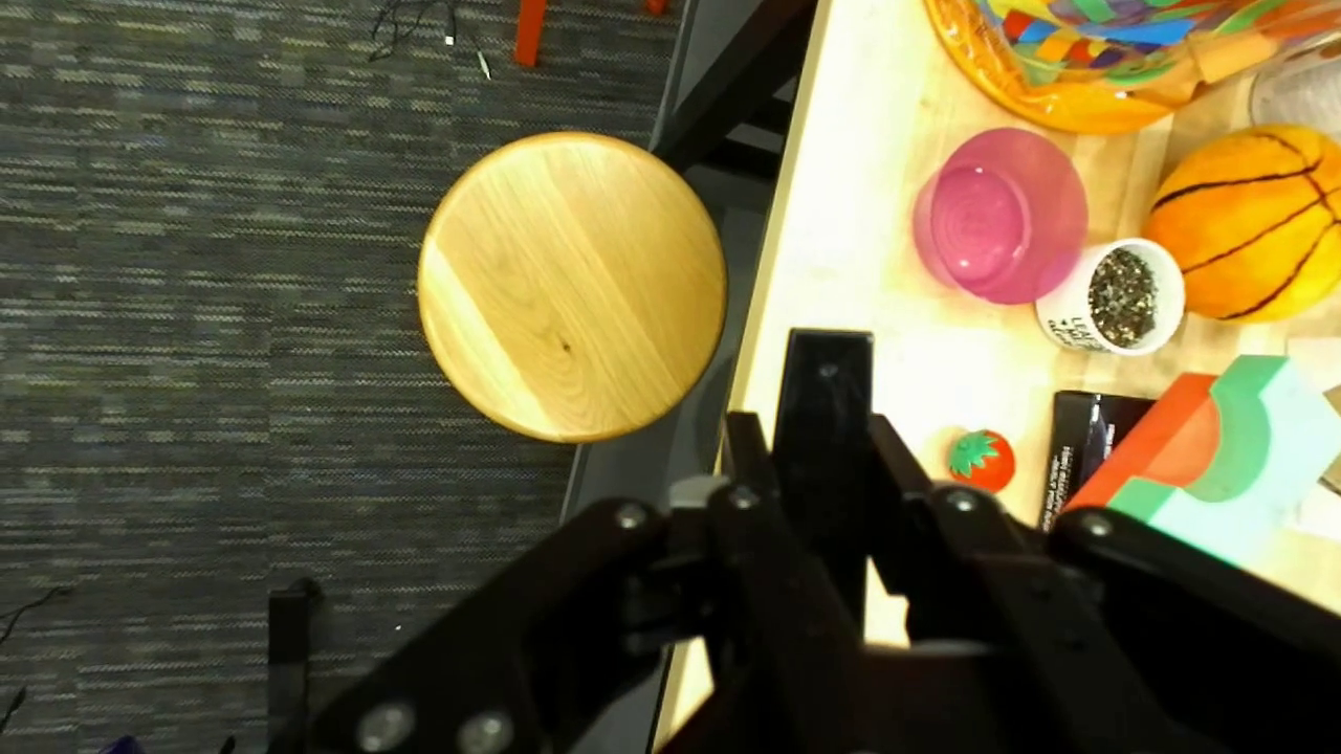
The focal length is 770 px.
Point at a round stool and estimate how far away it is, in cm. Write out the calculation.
Position in the image: (570, 288)
Endpoints: (571, 132), (571, 443)
Span in the image = 443 - 132 = 311 px
True span: about 33.8 cm
Distance = focal length * true span / span in the image = 770 * 33.8 / 311 = 83.7 cm
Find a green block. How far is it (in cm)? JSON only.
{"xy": [1253, 451], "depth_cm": 50.2}
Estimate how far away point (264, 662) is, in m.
1.43
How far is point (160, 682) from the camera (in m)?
1.40
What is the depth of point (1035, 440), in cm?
59.2
